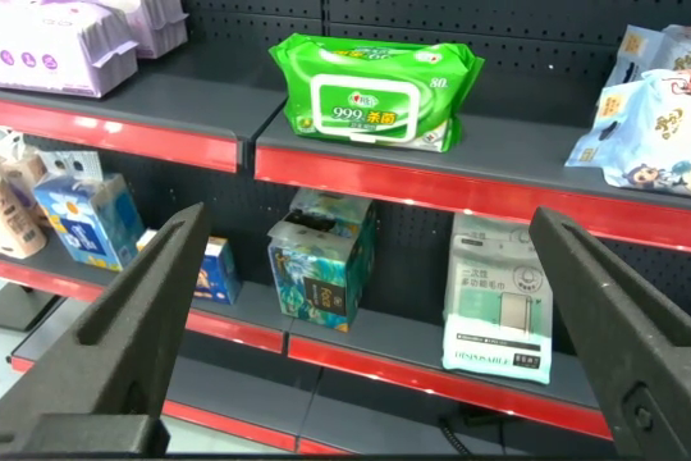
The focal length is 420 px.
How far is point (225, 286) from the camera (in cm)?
74.7
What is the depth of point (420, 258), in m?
0.85
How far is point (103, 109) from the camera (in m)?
0.53
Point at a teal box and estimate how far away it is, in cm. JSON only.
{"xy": [87, 205], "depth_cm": 71.7}
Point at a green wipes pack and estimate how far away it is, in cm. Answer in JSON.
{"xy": [376, 91], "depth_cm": 42.9}
